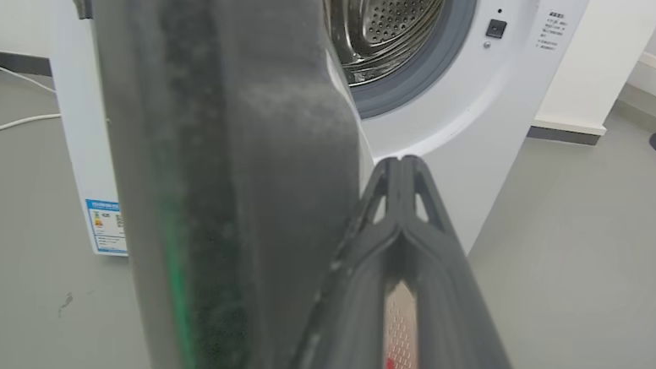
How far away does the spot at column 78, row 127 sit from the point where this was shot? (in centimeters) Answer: 57.1cm
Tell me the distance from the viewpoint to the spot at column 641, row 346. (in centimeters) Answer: 70.2cm
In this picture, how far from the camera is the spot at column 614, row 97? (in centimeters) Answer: 116.7cm
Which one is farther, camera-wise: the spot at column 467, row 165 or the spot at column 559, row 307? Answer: the spot at column 559, row 307
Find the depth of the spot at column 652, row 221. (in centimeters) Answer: 99.0cm
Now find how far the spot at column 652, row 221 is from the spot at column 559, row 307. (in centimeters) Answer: 50.1cm
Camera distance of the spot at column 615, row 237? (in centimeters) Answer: 92.7cm
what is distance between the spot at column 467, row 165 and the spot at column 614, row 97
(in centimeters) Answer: 94.0cm
